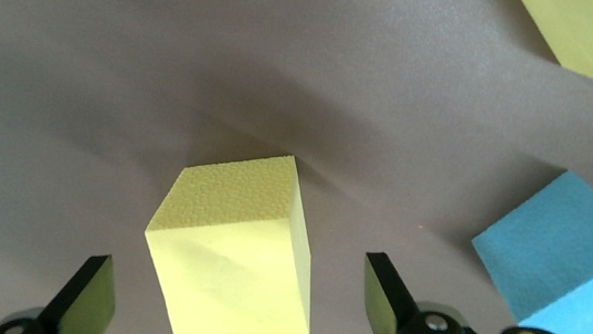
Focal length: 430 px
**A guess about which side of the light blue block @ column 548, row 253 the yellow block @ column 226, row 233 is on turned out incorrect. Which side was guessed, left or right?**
right

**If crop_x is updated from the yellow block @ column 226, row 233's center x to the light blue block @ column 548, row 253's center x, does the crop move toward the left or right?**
right

